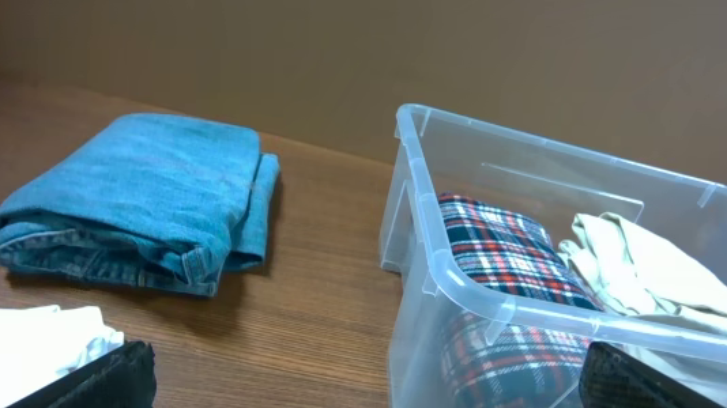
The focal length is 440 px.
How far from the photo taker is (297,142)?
0.62 metres

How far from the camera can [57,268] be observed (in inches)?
11.96

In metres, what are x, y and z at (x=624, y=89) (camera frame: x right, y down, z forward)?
(0.338, -0.149, 0.563)

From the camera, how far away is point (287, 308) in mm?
346

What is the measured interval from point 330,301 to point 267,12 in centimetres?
36.7

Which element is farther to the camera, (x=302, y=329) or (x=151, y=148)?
(x=151, y=148)

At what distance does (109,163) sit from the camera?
0.37 meters

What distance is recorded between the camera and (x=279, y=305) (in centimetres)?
34.7

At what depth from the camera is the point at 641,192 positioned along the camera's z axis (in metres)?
0.46

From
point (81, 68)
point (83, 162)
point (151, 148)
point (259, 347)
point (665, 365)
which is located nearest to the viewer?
point (665, 365)

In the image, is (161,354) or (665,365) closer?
(665,365)

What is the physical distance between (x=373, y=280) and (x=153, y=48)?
1.375 feet

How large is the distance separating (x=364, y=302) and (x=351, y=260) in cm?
5.6

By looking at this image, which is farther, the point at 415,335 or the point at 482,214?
the point at 482,214

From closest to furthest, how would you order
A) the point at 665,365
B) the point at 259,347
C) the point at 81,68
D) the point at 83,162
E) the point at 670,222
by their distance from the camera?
the point at 665,365, the point at 259,347, the point at 83,162, the point at 670,222, the point at 81,68

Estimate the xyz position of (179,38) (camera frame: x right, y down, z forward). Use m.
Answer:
(-0.231, -0.207, 0.558)

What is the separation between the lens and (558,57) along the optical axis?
1.795 feet

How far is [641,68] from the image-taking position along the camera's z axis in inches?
21.61

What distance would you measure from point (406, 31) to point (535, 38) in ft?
0.52

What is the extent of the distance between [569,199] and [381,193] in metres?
0.21

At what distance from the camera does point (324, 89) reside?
0.58 metres

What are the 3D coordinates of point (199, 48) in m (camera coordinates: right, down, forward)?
(-0.207, -0.197, 0.563)

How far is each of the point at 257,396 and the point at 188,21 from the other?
1.523 feet
